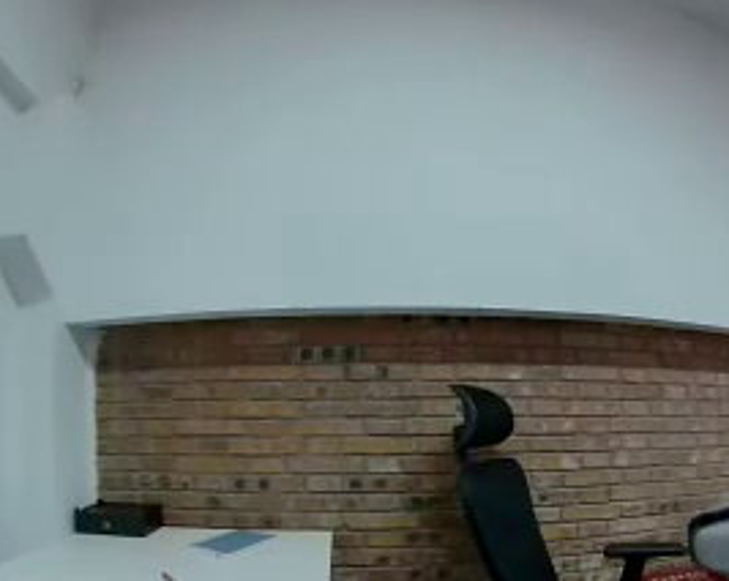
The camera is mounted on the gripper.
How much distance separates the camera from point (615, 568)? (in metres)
Approximately 1.099 metres.
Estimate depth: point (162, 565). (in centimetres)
Approximately 73.4 centimetres.
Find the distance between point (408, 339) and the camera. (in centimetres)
Approximately 132.5 centimetres.
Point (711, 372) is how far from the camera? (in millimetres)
Approximately 1366 millimetres.
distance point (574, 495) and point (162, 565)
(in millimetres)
Approximately 1272 millimetres.
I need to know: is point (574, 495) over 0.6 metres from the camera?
Yes.
